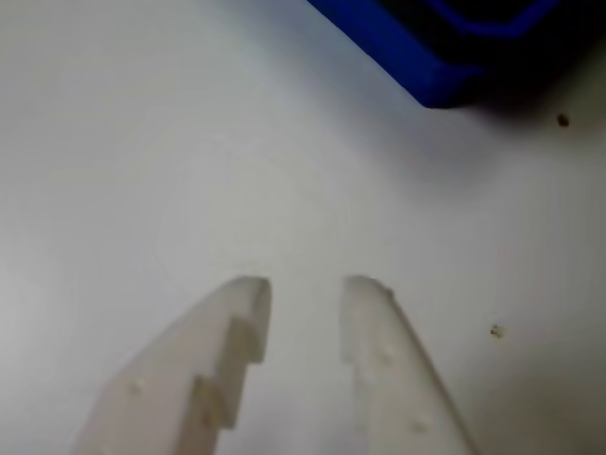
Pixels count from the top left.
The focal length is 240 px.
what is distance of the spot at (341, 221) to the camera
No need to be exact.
22 centimeters or so.

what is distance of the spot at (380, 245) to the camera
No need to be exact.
22 centimeters or so.

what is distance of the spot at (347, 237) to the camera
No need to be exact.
22 centimeters or so.

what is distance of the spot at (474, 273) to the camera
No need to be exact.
22 centimeters or so.

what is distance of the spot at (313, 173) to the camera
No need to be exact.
23 centimeters or so.

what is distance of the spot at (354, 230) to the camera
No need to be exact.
22 centimeters or so.

